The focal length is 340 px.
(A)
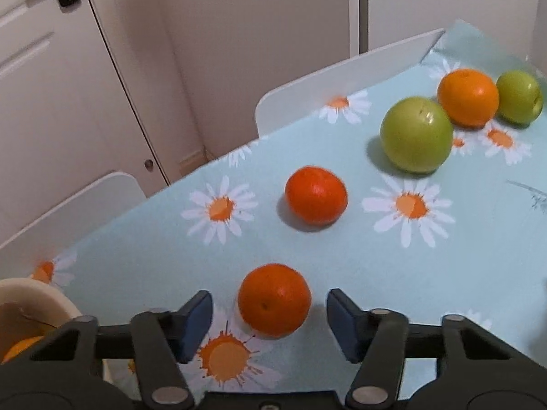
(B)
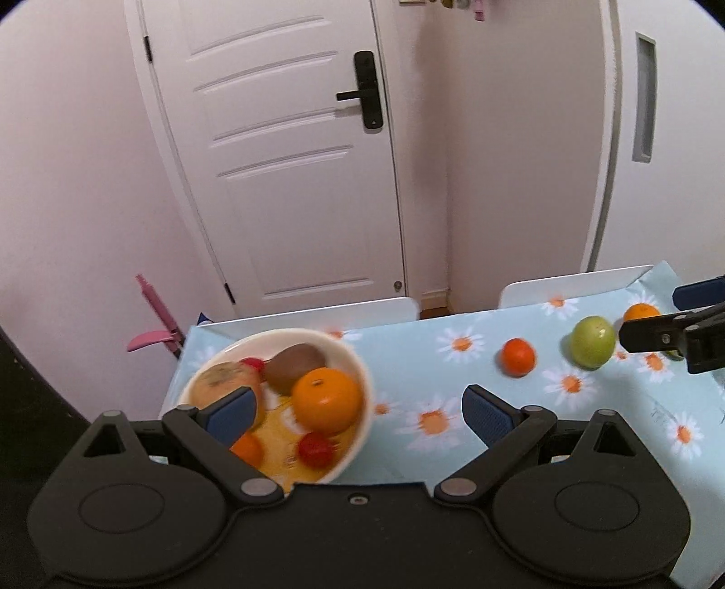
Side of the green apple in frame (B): right.
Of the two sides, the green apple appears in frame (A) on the right.
